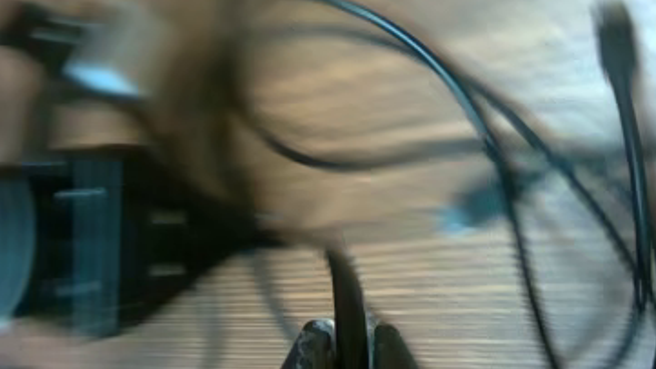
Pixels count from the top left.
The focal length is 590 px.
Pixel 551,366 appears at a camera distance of 24.5 centimetres.
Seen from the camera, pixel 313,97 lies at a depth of 29.0 centimetres.
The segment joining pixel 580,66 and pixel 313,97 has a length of 12.6 centimetres.
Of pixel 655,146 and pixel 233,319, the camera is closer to pixel 655,146.
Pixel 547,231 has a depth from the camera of 23.7 centimetres.
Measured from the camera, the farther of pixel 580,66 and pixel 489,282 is pixel 489,282.
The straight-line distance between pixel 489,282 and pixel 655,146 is 8.8 centimetres.
